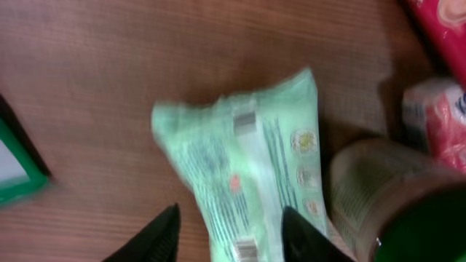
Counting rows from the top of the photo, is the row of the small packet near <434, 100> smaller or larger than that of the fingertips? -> The row number is smaller for the small packet near <434, 100>.
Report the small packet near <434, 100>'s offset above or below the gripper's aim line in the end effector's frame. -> Go 3.2 centimeters up.
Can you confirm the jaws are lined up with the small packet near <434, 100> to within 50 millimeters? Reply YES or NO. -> NO
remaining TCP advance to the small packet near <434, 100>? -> 5.3 centimeters or so.
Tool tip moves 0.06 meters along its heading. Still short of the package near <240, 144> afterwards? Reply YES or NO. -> NO
